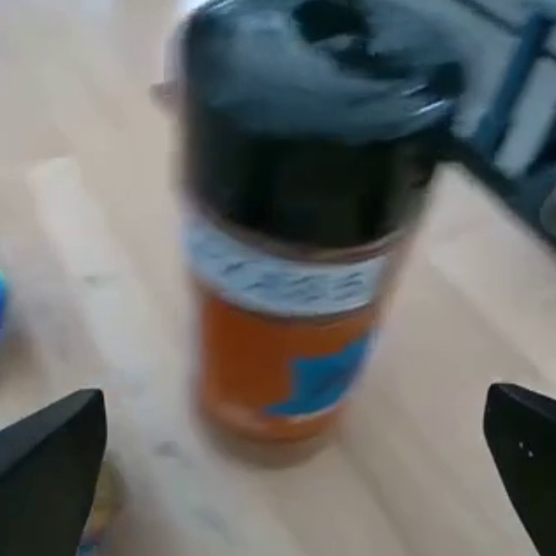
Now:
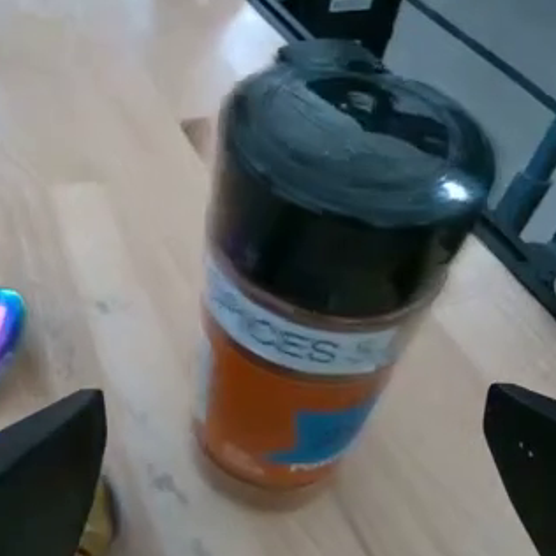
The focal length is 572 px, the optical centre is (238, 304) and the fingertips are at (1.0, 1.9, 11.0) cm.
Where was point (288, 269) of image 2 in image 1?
[264, 203]
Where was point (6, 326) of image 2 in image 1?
out of view
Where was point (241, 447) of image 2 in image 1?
[240, 404]
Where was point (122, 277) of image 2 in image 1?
[105, 250]
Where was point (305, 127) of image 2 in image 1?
[265, 50]
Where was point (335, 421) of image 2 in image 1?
[331, 364]
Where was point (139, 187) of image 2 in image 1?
[112, 159]
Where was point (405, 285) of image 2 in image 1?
[385, 207]
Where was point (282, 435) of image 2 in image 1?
[279, 385]
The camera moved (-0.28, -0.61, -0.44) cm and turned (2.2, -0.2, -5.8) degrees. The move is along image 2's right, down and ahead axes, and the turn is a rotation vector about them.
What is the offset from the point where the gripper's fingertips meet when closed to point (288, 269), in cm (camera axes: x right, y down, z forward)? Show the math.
Same point in image 1: (264, 203)
Lens distortion: small
With the camera's turn undone = (264, 203) rotated by (-2.2, 0.2, 5.8) degrees = (275, 229)
Parallax in y = 229 - 269 = -40 px
Pixels from centre = 229 - 304 = -75 px
Depth = (focal length * move down - pixels from centre * move ahead) / parallax = (572 * (-0.61) - (-75) * (-0.44)) / (-40) = (-348.92 - 33) / (-40) = -381.92 / (-40) = 9.5 cm
Right of the camera = (x - centre x) * depth / focal length = (288 - 238) * 9.5 / 572 = 0.8 cm
Down from the camera = (y - centre y) * depth / focal length = (269 - 304) * 9.5 / 572 = -0.6 cm
Offset = (right, down, depth) - fingertips = (0.8, -0.6, 9.5) - (1.0, 1.9, 11.0) = (-0.2, -2.5, -1.5) cm
Between the fingers? no
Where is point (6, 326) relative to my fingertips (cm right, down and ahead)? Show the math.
Same point in image 1: out of view, so can't triangulate
Depth ≈ 16.2 cm
Right of the camera = (x - centre x) * depth / focal length = (6 - 238) * 16.2 / 572 = -6.6 cm
Down from the camera = (y - centre y) * depth / focal length = (326 - 304) * 16.2 / 572 = 0.6 cm
Offset = (right, down, depth) - fingertips = (-6.6, 0.6, 16.2) - (1.0, 1.9, 11.0) = (-7.6, -1.3, 5.2) cm
Between the fingers? no
